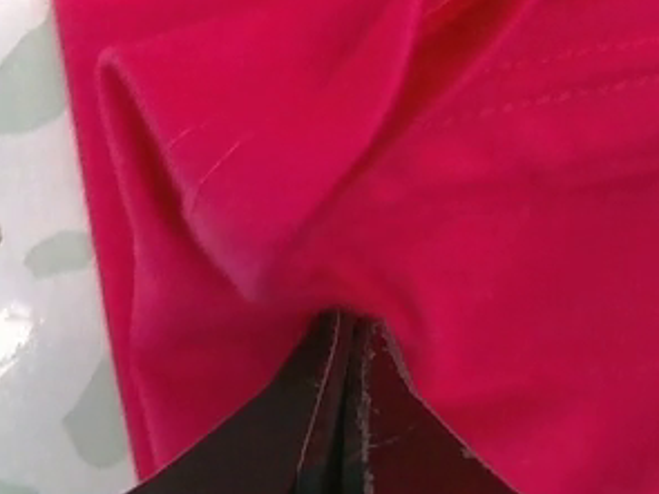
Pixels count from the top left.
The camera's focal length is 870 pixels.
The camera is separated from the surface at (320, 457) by 8.9 centimetres.
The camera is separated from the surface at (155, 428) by 15.4 centimetres.
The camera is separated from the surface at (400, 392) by 10.7 centimetres.
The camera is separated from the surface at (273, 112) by 12.9 centimetres.
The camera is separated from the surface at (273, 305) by 14.6 centimetres.
